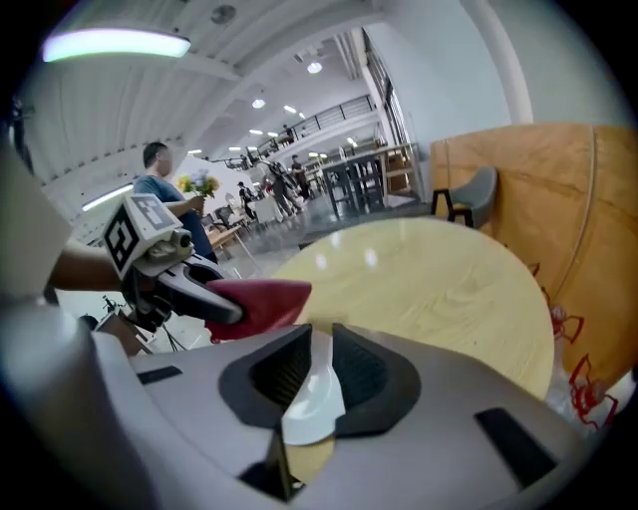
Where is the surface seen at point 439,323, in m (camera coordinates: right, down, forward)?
(0.166, 0.105, 0.165)

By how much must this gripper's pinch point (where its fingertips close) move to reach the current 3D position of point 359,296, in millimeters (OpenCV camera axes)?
(77, 35, 159)

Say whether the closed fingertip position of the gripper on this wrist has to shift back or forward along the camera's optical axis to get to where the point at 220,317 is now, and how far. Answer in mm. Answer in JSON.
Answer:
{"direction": "forward", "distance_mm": 30}

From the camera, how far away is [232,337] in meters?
0.148

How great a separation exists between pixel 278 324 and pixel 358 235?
1.225 feet

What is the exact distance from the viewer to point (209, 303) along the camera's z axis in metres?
0.129

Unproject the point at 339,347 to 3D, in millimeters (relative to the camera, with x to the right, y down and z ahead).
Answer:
(12, 68, 92)

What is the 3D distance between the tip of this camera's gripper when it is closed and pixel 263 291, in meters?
0.085

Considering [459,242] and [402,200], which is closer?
[459,242]

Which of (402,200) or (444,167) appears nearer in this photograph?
(444,167)

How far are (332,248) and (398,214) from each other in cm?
167.4

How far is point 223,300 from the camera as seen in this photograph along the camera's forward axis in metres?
0.144

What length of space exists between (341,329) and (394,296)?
180 millimetres

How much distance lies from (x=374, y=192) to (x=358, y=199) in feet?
0.953

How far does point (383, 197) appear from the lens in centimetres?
205.9

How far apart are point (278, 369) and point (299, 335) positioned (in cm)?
2.7

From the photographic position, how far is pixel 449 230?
31.9 cm

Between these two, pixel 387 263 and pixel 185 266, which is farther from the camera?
pixel 387 263

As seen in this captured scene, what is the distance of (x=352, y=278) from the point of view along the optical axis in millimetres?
313

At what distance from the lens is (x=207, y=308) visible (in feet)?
0.419

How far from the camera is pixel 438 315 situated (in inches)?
6.89

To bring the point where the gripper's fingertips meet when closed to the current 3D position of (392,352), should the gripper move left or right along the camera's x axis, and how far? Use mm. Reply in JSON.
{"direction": "right", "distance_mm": 42}

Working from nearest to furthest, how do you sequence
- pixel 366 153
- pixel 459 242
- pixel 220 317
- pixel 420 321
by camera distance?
pixel 220 317, pixel 420 321, pixel 459 242, pixel 366 153

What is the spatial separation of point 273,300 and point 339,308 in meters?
0.134

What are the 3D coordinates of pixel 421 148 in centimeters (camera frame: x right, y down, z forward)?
(143.2, -143.9, 166.8)

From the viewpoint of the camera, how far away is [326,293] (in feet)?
0.988

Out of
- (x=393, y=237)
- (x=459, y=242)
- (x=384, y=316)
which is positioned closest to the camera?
(x=384, y=316)
